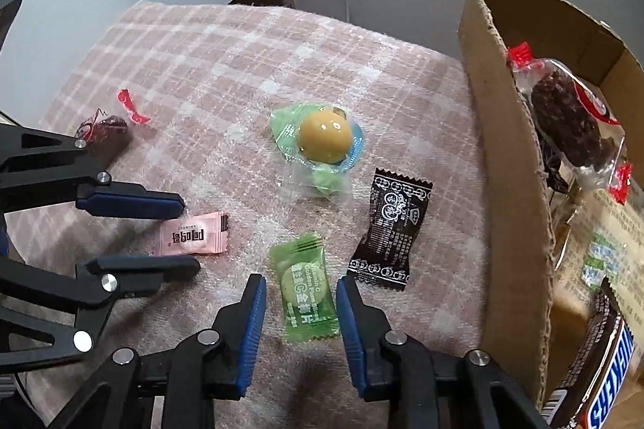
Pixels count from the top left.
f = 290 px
<question>Longest visible extent of the green plum candy sachet at pixel (299, 267)? Round it. Don't use digits.</question>
<answer>Two inches.</answer>
<question>How long is the black packet at pixel (399, 198) in actual size? Round it. Don't use digits.</question>
<answer>Two inches.</answer>
<question>The pink packet at pixel (205, 234) to the cardboard box at pixel (525, 333), how far? Round it. Don't use digits.</question>
<answer>Six inches.</answer>
<question>camera to the pink packet at pixel (205, 234) distance pls
Round it. Don't use digits.</question>
<answer>Six inches.</answer>
<question>How far away from the viewer does the black packet at pixel (399, 198) sit? Round it. Don't use digits.</question>
<answer>Five inches.</answer>
<question>Would the green plum candy sachet at pixel (299, 267) go between two walls 0.35 inches apart?</question>
<answer>No.</answer>
